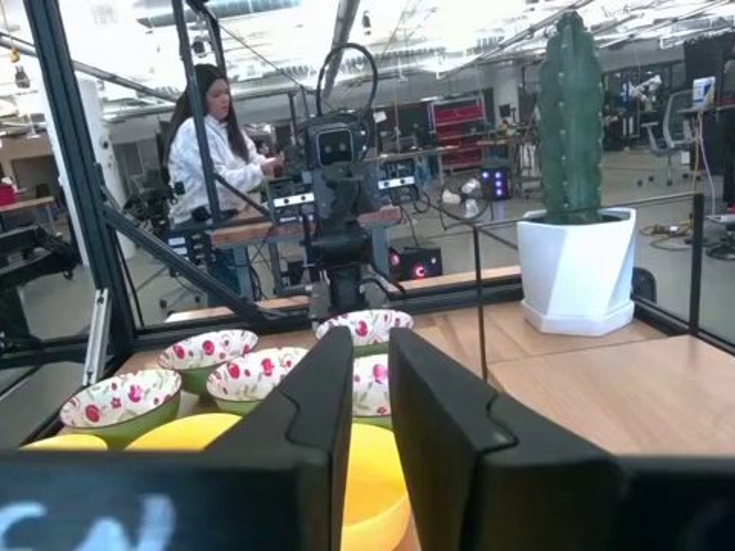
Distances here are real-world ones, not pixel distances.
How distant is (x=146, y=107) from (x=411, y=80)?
2.173 m

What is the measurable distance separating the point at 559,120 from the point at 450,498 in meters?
0.569

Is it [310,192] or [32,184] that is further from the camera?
[32,184]

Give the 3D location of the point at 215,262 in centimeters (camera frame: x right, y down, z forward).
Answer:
(-58.8, -5.1, 185.1)

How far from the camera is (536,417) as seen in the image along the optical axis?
0.068 m

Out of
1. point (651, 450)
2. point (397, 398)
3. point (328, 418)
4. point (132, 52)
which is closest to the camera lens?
point (328, 418)

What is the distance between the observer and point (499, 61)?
13.783ft

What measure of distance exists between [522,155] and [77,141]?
3990 mm

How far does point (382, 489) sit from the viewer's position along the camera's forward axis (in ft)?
1.254

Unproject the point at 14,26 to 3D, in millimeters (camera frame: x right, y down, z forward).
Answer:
(-2539, -1791, 3280)

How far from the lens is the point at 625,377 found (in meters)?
0.505

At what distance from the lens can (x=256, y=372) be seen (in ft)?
1.772

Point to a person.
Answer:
(235,150)

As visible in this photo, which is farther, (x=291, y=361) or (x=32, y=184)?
(x=32, y=184)

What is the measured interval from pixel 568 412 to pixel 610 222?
0.227 metres

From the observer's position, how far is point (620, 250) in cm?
57.9

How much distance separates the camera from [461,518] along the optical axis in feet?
0.221

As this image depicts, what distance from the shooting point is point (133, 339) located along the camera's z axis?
741mm
